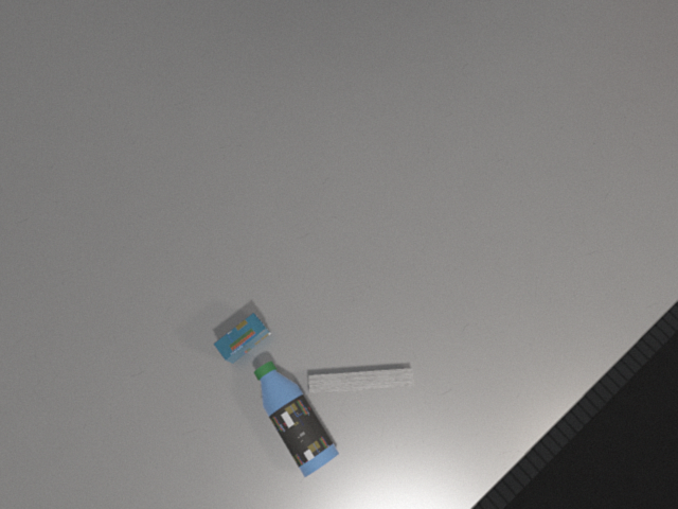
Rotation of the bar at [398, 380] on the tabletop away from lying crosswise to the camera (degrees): 4°
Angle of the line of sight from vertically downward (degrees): 16°
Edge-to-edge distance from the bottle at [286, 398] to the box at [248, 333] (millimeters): 33 millimetres
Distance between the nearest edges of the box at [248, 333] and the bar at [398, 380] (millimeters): 84 millimetres
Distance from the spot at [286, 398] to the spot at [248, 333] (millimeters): 102 millimetres
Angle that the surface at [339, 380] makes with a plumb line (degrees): 90°
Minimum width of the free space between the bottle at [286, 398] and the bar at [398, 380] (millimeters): 8 millimetres
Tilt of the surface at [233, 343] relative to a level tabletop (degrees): 0°
